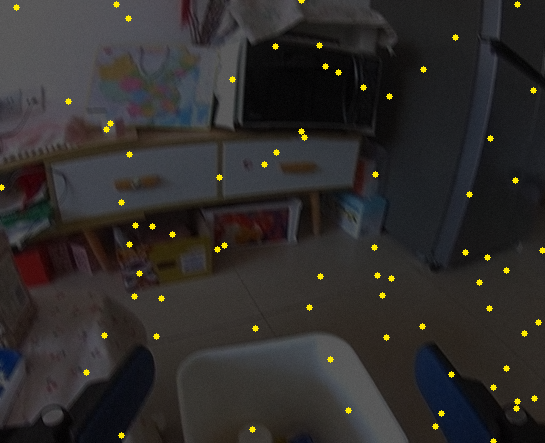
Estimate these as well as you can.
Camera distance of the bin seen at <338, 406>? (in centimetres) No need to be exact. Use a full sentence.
The bin seen at <338, 406> sits 40 cm from the camera.
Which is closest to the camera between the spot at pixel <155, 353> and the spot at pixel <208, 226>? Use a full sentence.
For the spot at pixel <155, 353> versus the spot at pixel <208, 226>, closer to the camera is the spot at pixel <155, 353>.
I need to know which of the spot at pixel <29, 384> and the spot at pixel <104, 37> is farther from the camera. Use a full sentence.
Of the spot at pixel <29, 384> and the spot at pixel <104, 37>, the one sitting further away is the spot at pixel <104, 37>.
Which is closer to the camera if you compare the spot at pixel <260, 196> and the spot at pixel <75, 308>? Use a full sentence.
Out of the spot at pixel <260, 196> and the spot at pixel <75, 308>, closest to the camera is the spot at pixel <75, 308>.
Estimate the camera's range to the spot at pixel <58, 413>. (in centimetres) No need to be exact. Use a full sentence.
The distance from the camera to the spot at pixel <58, 413> is 6 cm.
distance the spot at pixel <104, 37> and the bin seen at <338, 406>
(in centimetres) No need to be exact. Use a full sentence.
Going straight from the spot at pixel <104, 37> to the bin seen at <338, 406> covers 118 cm.
